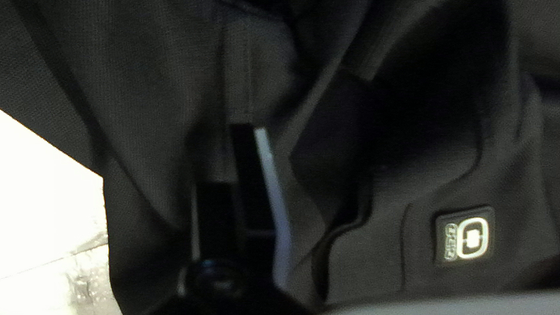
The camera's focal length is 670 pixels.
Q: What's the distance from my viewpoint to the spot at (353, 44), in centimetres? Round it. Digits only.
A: 21
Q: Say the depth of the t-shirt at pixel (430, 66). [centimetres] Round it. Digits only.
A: 22
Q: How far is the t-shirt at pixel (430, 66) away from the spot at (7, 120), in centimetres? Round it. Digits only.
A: 14
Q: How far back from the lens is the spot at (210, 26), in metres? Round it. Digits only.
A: 0.20
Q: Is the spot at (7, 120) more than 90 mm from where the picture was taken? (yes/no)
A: yes
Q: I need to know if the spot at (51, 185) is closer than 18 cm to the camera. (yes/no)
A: no
